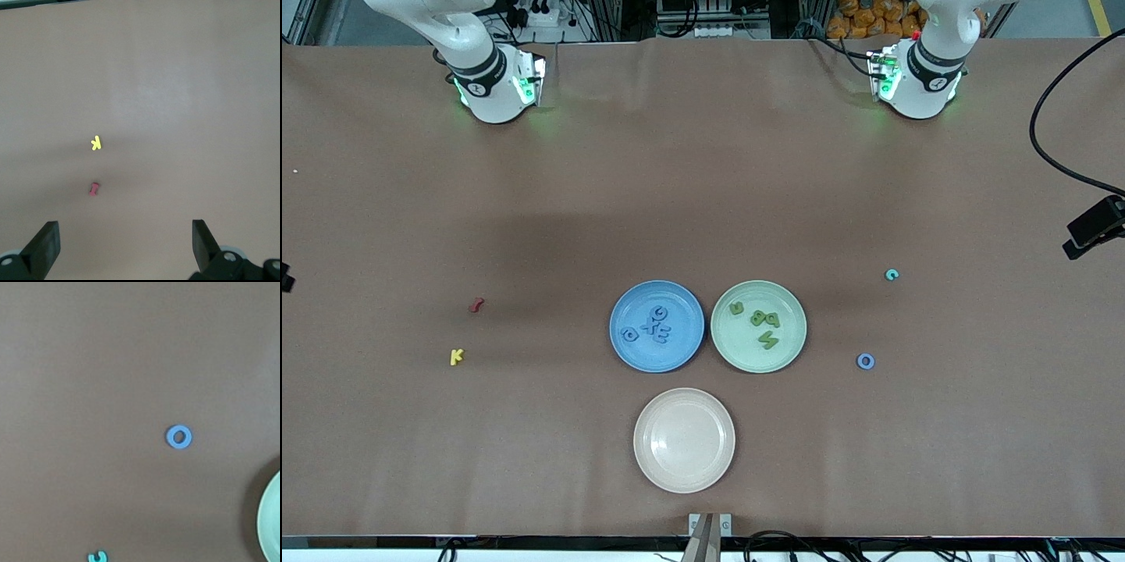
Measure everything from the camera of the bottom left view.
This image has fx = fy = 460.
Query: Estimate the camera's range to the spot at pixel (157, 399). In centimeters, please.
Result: 64.0 cm.
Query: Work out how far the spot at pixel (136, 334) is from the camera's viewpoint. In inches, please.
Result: 24.9 in.
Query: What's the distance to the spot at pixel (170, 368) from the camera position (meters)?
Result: 0.642 m.
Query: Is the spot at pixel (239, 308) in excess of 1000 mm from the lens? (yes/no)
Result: No.
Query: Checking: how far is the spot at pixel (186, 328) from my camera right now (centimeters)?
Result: 64.3 cm.
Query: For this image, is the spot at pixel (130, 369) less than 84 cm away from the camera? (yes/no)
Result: Yes.
